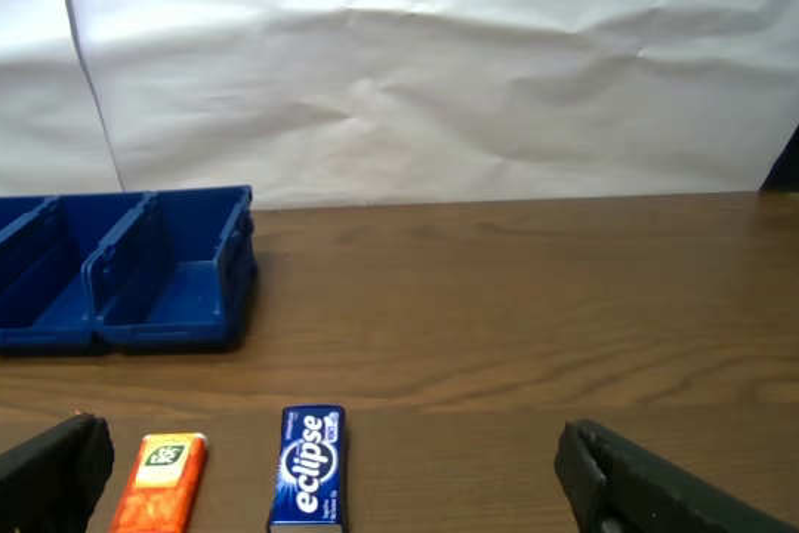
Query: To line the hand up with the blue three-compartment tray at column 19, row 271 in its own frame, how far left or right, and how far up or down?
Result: Left: 27.9 centimetres, then down: 12.3 centimetres.
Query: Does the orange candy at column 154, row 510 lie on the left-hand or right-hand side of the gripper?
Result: Left.
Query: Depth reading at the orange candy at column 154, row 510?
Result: 25.0 centimetres.
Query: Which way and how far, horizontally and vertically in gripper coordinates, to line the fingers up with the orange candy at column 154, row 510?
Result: Left: 9.7 centimetres, then down: 15.4 centimetres.
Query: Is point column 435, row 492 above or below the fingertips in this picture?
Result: Below.
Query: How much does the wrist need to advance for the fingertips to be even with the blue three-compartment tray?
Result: 28.6 centimetres.
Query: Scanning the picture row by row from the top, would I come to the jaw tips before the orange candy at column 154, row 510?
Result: Yes.
